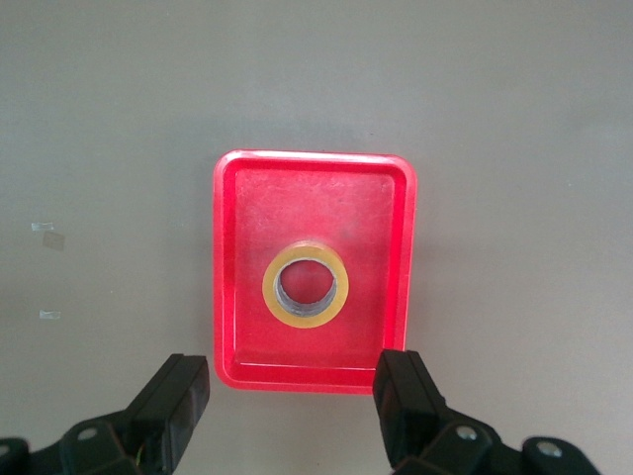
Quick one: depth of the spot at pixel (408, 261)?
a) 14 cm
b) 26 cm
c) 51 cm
c
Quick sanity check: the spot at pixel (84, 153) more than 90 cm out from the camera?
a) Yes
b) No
b
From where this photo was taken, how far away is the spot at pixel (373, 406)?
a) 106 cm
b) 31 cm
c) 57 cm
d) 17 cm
c
